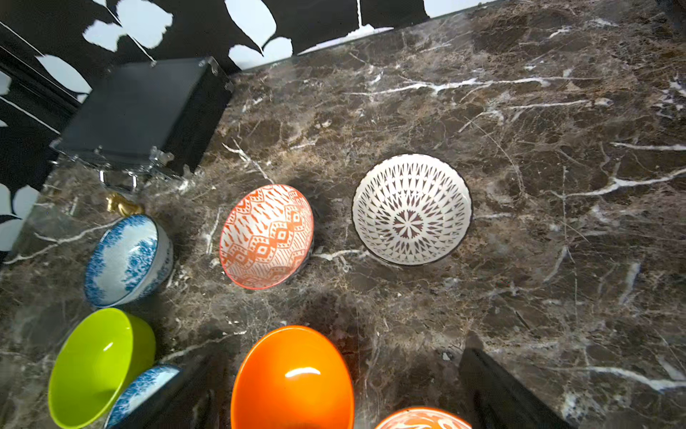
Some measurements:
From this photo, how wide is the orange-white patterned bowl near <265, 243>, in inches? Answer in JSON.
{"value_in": 4.6}
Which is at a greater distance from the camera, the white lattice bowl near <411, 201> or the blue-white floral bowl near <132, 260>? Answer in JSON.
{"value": "blue-white floral bowl"}
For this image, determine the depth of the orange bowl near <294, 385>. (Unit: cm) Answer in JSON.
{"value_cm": 24.7}
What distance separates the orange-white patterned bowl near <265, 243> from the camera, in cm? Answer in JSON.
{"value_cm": 31.7}
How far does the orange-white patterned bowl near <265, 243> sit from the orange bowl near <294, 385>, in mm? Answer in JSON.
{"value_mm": 155}
